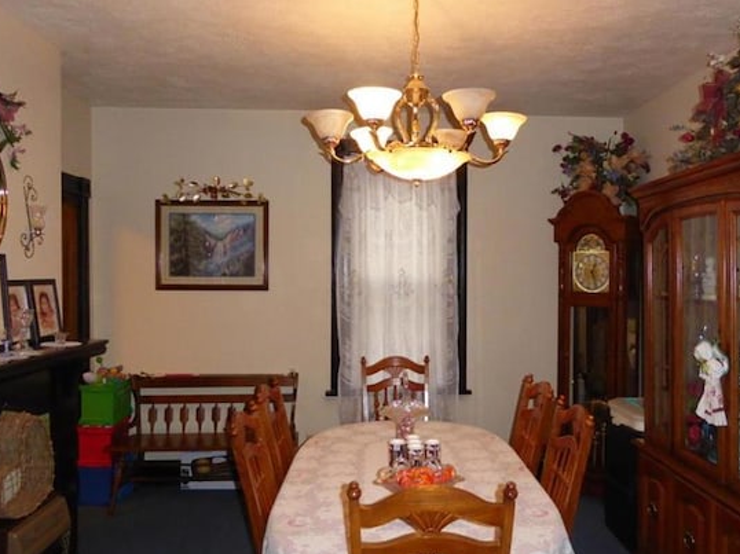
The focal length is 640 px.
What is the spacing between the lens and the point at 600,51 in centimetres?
318

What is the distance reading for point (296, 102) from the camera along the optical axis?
4207mm

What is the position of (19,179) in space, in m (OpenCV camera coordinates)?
(-1.57, -0.44, 2.95)

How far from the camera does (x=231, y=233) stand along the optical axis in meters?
4.44

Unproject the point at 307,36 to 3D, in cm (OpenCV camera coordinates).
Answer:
(-30, -114, 306)

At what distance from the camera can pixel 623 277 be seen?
3.86 metres

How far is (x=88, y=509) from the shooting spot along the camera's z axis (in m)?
3.99

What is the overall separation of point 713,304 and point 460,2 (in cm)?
160

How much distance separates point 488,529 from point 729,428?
1.15 meters

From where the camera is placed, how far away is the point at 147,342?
176 inches

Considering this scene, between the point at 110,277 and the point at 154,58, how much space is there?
1.69 metres

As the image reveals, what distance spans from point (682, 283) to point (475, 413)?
6.89 feet

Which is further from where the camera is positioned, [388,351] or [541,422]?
[388,351]

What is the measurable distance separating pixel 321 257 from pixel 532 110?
5.80ft

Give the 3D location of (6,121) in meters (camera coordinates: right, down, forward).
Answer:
(-1.51, -0.64, 2.72)

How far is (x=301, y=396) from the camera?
4456mm

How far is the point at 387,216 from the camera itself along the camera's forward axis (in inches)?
174

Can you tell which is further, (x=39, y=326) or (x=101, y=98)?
(x=101, y=98)

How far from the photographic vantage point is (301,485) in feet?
7.31

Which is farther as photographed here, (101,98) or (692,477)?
(101,98)

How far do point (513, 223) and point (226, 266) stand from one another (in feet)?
6.67

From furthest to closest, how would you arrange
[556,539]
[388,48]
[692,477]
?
[388,48] > [692,477] > [556,539]

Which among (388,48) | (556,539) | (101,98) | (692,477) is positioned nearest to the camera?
(556,539)
